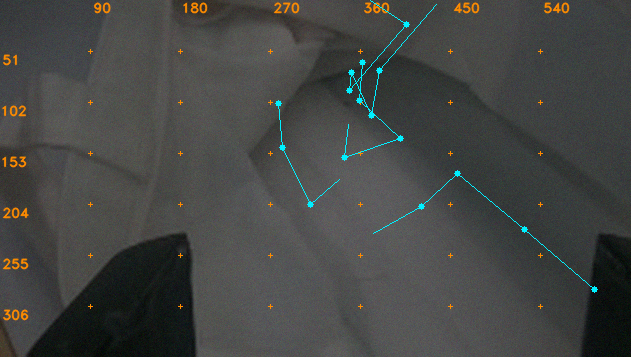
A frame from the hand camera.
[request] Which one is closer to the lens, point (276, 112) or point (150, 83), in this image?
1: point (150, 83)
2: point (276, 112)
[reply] 1
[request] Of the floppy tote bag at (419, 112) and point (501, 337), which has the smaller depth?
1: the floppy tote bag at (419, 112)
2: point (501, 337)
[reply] 2
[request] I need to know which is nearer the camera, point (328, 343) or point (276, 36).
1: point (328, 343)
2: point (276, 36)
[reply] 1
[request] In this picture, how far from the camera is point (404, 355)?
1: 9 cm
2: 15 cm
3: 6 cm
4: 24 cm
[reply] 4
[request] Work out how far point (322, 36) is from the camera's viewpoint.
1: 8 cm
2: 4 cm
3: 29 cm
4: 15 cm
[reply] 3
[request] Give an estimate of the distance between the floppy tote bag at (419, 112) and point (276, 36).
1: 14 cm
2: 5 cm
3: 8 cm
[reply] 3
